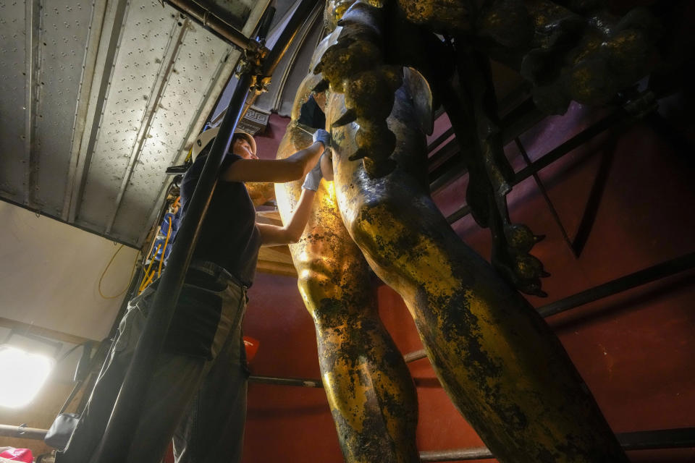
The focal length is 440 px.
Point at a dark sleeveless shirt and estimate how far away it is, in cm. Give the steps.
Position in the image: (225, 224)
Opposite edges: (203, 156), (247, 285)
Span in the image = sqrt((247 - 203)**2 + (285 - 156)**2) = 136 px
Actual span ~ 58.0 cm
Distance = focal length * actual span / span in the image = 440 * 58.0 / 136 = 187.6 cm
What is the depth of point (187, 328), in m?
1.495
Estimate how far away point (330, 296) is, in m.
1.799
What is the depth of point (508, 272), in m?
1.048
